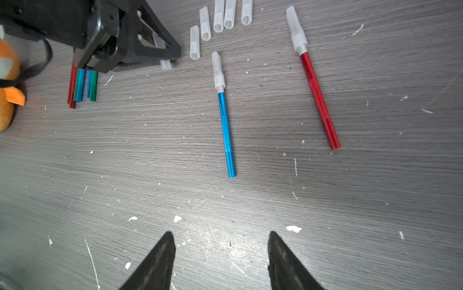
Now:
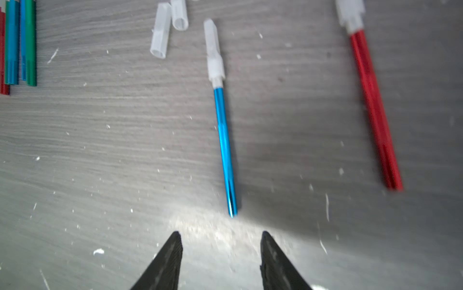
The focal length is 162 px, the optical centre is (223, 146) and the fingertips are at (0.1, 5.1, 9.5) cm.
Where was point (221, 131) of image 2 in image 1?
[223, 120]
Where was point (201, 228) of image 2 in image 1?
[209, 190]
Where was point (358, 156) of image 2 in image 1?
[313, 131]
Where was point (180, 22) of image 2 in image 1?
[195, 55]
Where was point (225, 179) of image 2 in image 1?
[226, 151]
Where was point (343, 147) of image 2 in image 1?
[303, 126]
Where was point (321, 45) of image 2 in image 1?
[285, 63]
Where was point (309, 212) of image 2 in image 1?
[284, 172]
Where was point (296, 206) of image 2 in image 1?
[275, 168]
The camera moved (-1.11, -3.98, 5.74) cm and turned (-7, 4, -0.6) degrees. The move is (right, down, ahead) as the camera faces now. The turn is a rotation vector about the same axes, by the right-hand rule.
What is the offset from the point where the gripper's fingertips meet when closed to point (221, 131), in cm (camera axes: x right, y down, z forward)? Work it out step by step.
In image 1: (223, 120)
Lens distortion: small
Without the rotation = (223, 120) rotated by (7, -4, 0.6) degrees = (212, 99)
Shift in y = 99 − 131 = -32 px
Pixels from centre = 99 − 146 = -47 px
Depth = (focal length × move down − pixels from centre × move ahead) / shift = (162 × (-3.98) − (-47) × 5.74) / (-32) = (-644.76 − (-269.78)) / (-32) = -374.98 / (-32) = 11.7 cm
Right of the camera = (x − centre x) × depth / focal length = (221 − 223) × 11.7 / 162 = -0.1 cm
Down from the camera = (y − centre y) × depth / focal length = (131 − 146) × 11.7 / 162 = -1.1 cm
From the fingertips = (right, down, depth) − fingertips = (-0.1, -1.1, 11.7) − (0.1, 5.1, 9.5) = (-0.2, -6.2, 2.2) cm
Would closing now pinch that exact spot? no
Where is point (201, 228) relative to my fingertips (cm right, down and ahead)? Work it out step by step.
In image 1: (209, 190)
Lens distortion: small
Without the rotation = (209, 190) rotated by (7, -4, 0.6) degrees = (198, 169)
Shift in y = 169 − 228 = -59 px
Pixels from centre = 169 − 146 = 23 px
Depth = (focal length × move down − pixels from centre × move ahead) / shift = (162 × (-3.98) − 23 × 5.74) / (-59) = (-644.76 − 132.02) / (-59) = -776.78 / (-59) = 13.2 cm
Right of the camera ≈ -1.8 cm
Down from the camera ≈ 6.2 cm
From the fingertips = (right, down, depth) − fingertips = (-1.8, 6.2, 13.2) − (0.1, 5.1, 9.5) = (-1.9, 1.1, 3.7) cm
Would closing now pinch that exact spot? no
